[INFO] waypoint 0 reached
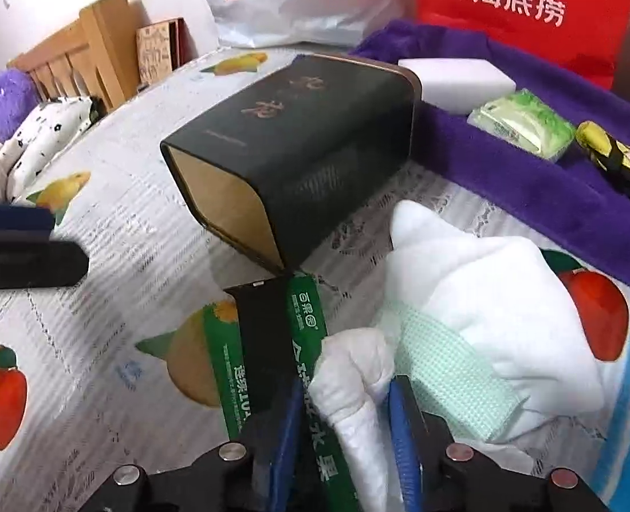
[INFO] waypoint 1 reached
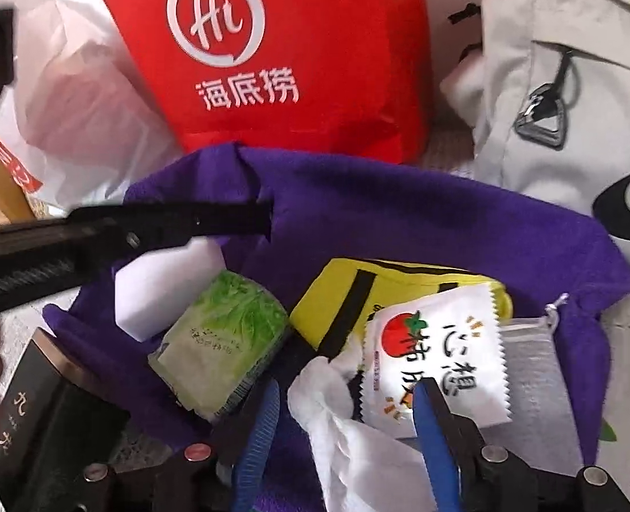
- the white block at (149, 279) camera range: 21.6 centimetres
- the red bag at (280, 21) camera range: 18.5 centimetres
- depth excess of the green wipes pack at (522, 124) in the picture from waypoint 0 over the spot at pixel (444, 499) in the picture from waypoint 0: 12.4 centimetres
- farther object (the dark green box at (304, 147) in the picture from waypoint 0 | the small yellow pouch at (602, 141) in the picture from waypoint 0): The small yellow pouch
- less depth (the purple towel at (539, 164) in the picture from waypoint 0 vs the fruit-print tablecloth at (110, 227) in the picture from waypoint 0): The purple towel
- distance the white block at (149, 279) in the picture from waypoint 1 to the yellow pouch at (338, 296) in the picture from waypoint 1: 12.7 centimetres
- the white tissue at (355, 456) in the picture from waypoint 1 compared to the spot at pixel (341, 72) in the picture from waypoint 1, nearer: The white tissue at (355, 456) in the picture from waypoint 1
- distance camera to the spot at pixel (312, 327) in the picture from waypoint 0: 14.0 centimetres
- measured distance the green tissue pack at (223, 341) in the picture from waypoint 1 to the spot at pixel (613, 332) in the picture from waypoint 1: 22.7 centimetres
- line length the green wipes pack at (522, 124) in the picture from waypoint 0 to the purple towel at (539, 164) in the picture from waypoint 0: 4.8 centimetres
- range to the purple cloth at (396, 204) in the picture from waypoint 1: 23.6 centimetres
